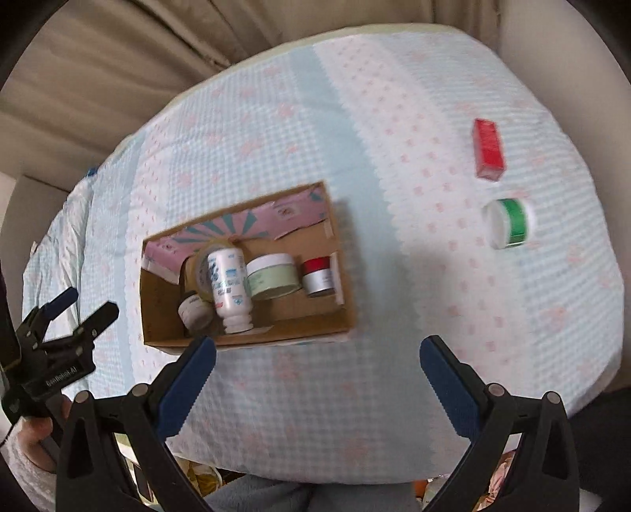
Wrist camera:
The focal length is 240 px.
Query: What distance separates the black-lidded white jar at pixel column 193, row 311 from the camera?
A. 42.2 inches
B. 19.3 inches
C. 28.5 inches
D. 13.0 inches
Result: D
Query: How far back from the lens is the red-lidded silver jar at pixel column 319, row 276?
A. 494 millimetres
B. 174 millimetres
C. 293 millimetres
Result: C
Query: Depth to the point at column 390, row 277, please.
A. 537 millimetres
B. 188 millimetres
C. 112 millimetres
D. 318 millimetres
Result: D
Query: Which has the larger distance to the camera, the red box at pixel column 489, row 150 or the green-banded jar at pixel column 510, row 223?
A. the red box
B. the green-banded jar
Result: A
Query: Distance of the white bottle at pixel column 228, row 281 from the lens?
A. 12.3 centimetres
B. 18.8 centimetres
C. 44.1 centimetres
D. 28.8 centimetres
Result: D
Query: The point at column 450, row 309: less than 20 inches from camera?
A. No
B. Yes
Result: B
